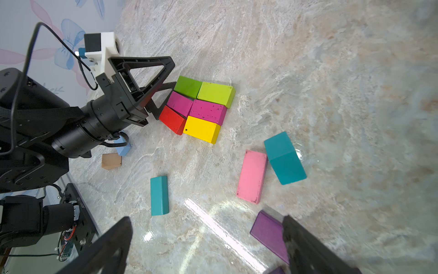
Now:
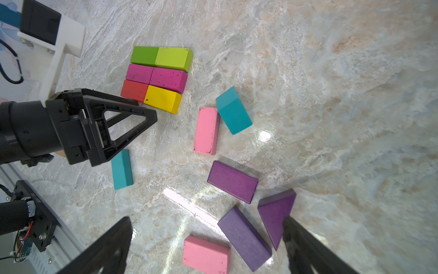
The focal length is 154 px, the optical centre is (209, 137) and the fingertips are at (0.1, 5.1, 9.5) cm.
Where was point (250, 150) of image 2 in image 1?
[302, 207]
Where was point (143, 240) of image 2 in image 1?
[174, 273]
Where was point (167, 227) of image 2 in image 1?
[200, 268]
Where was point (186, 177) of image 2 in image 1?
[224, 220]
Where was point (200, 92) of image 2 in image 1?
[246, 132]
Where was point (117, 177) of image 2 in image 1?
[154, 203]
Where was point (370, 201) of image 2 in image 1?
out of view
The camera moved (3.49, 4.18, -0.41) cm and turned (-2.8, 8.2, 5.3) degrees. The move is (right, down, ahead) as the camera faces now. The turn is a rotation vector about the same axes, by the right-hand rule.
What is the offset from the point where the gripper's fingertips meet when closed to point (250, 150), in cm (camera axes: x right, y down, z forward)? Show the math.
In image 1: (302, 207)
Lens distortion: small, but non-square pixels can throw off triangulation
Depth: about 20.1 cm
Right of the camera = (x - centre x) * depth / focal length = (250 - 209) * 20.1 / 154 = 5.4 cm
Down from the camera = (y - centre y) * depth / focal length = (150 - 137) * 20.1 / 154 = 1.7 cm
From the fingertips = (right, down, depth) - fingertips = (5.4, 1.7, 20.1) - (0.1, 5.1, 9.5) = (5.3, -3.4, 10.6) cm
Between the fingers? no
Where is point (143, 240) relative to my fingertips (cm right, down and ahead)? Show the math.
In image 1: (174, 273)
Lens distortion: small
With the camera's turn undone = (174, 273) rotated by (2.8, -8.2, -5.3) degrees = (165, 268)
Disparity in y = 268 - 240 = 28 px
Pixels from centre = 268 - 137 = 131 px
Depth = (focal length * move down - pixels from centre * move ahead) / disparity = (154 * 4.18 - 131 * (-0.41)) / 28 = (643.72 - (-53.71)) / 28 = 697.43 / 28 = 24.9 cm
Right of the camera: about -10.6 cm
Down from the camera: about 15.6 cm
From the fingertips = (right, down, depth) - fingertips = (-10.6, 15.6, 24.9) - (0.1, 5.1, 9.5) = (-10.7, 10.5, 15.4) cm
Between the fingers? no
